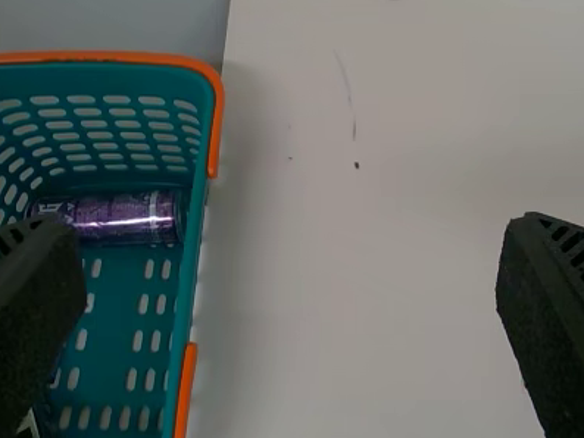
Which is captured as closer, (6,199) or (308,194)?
(308,194)

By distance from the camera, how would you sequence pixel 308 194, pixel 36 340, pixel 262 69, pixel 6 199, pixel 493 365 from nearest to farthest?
pixel 36 340 → pixel 493 365 → pixel 308 194 → pixel 262 69 → pixel 6 199

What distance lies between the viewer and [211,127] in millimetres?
447

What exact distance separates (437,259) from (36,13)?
533 mm

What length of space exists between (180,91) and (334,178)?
158 mm

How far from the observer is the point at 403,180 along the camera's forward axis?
1.615ft

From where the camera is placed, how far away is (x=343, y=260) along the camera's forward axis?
1.532ft

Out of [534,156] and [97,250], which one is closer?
[534,156]

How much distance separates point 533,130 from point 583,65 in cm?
9.7

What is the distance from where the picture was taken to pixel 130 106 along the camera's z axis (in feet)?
1.801

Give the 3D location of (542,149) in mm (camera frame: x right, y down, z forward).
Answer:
(224, -62, 496)

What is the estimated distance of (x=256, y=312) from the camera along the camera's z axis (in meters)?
0.455

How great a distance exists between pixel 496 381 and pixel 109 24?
562 millimetres

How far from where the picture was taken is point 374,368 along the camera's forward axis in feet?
1.420

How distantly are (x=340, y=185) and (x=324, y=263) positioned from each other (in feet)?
0.234

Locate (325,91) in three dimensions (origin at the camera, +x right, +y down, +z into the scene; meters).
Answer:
(0.032, -0.120, 0.534)

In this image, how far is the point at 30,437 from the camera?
0.516 m

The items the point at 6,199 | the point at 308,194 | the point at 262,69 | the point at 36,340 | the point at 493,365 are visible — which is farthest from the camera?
the point at 6,199

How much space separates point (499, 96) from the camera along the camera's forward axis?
0.521 m

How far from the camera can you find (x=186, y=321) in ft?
1.284

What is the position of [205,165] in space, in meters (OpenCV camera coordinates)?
(-0.064, -0.041, 0.434)

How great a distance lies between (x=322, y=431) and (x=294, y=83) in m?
0.306
